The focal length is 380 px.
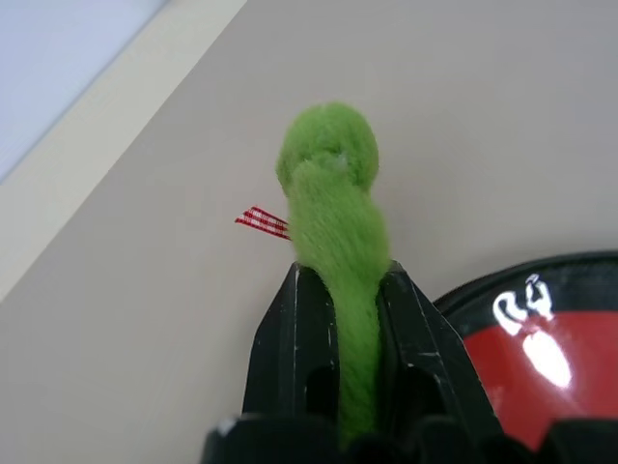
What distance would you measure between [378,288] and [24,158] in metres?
0.55

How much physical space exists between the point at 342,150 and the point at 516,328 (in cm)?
9.8

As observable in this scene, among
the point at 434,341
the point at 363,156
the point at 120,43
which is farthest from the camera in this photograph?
the point at 120,43

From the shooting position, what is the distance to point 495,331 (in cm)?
13.8

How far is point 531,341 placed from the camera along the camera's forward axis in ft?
0.44

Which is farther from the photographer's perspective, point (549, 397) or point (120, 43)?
point (120, 43)

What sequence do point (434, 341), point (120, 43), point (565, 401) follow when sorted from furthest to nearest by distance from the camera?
point (120, 43), point (565, 401), point (434, 341)

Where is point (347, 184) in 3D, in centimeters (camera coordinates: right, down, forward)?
(0.8, -1.1, 8.6)

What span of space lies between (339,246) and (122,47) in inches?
23.50

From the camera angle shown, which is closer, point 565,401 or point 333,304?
point 333,304

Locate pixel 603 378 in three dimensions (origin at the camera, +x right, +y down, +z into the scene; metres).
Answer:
(0.094, 0.047, 0.120)

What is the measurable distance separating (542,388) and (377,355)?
92 millimetres

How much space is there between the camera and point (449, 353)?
0.07 metres

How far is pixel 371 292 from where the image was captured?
0.07 m

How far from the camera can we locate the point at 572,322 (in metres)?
0.13

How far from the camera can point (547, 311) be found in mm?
135

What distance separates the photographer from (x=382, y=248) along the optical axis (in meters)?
0.08

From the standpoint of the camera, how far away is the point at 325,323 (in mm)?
68

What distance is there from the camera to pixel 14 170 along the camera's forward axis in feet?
1.53

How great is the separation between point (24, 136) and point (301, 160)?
0.53 m

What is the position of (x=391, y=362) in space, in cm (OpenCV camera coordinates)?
(1.4, 2.2, 6.5)

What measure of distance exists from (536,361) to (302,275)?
0.10 meters

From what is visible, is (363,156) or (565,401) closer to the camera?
(363,156)
